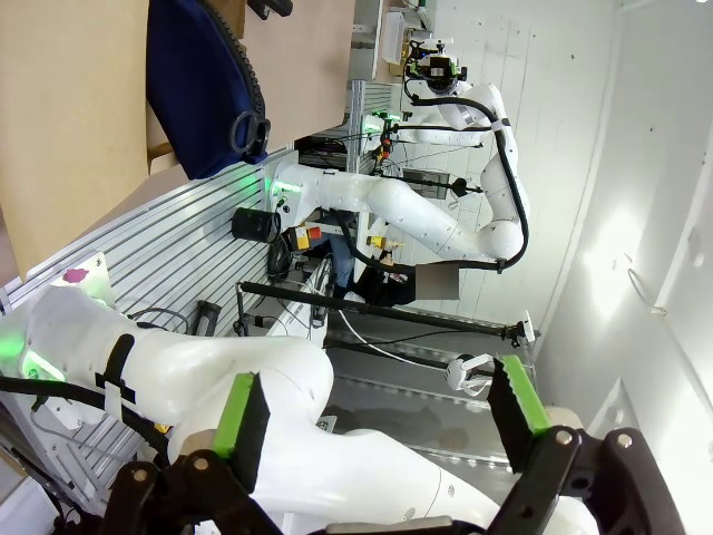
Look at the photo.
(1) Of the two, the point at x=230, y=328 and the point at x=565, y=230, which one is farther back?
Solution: point at x=565, y=230
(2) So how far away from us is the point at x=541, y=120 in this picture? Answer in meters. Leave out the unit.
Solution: 2.99
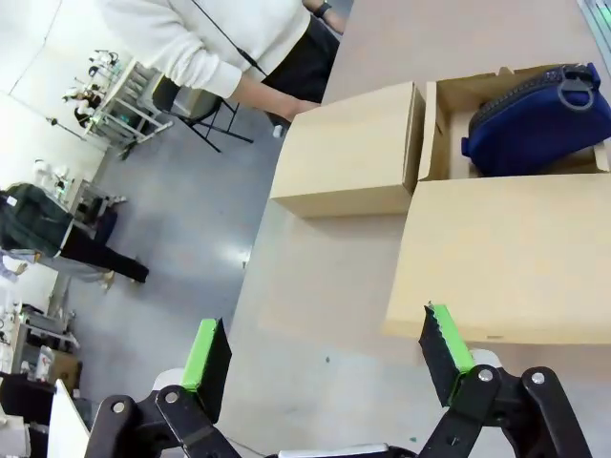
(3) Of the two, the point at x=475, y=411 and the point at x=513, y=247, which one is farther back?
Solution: point at x=513, y=247
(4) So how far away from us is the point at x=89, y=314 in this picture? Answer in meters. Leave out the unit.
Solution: 3.22
